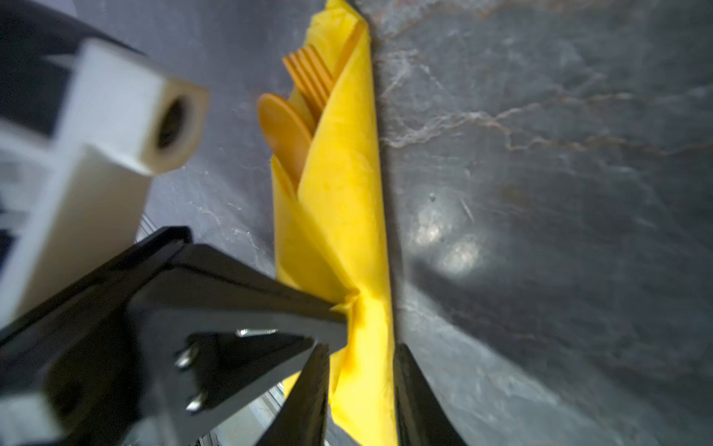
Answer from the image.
### Tell me the distance from the viewpoint to the spot at (267,338). I need it in mm.
126 millimetres.

### Which is further into the scene, the spot at (496,197) or the orange spoon bowl near (285,131)?
The orange spoon bowl near (285,131).

### distance from camera to the spot at (233,167)? I need it in mm.
183 millimetres.

